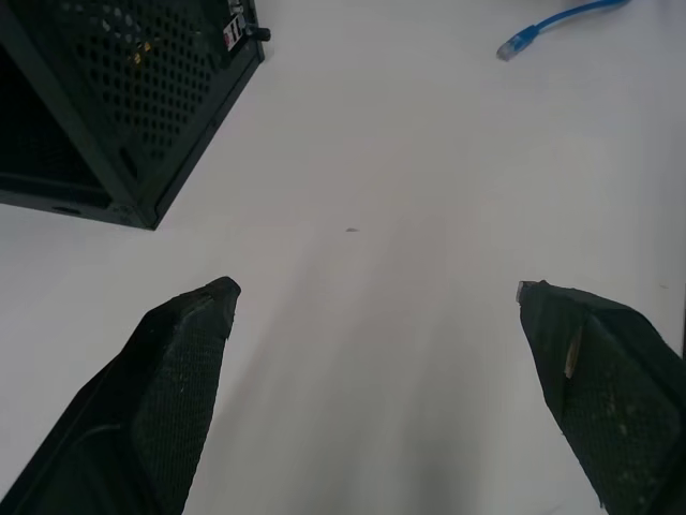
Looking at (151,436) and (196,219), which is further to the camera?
(196,219)

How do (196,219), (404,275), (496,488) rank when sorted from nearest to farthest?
(496,488), (404,275), (196,219)

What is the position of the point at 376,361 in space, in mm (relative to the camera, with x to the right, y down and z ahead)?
(14, 42, 183)

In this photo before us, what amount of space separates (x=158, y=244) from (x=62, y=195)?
0.059 metres

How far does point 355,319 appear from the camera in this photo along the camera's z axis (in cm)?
19.5

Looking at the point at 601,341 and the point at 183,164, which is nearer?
the point at 601,341

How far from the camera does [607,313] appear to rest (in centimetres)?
7.3

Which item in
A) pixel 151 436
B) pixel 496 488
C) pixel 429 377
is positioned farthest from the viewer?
pixel 429 377

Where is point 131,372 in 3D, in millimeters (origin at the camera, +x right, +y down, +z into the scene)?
(-32, 17, 64)

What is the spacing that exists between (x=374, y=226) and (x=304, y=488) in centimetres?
12.9

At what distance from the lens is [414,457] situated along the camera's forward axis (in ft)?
0.520

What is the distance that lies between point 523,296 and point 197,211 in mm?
194

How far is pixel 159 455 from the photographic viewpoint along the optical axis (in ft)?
0.208

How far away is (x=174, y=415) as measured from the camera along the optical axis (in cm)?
6.8

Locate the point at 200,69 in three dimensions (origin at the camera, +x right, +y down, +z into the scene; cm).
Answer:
(-8.6, -11.7, 25.2)

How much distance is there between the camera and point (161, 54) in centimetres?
21.4

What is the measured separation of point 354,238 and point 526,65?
0.673 feet

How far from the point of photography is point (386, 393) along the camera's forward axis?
174 mm

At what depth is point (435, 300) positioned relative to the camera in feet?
0.649

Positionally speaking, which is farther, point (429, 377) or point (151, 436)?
point (429, 377)

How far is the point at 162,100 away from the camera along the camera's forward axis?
22.2 cm

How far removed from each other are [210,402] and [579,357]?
0.234ft

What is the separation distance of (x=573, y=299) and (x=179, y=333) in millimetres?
72
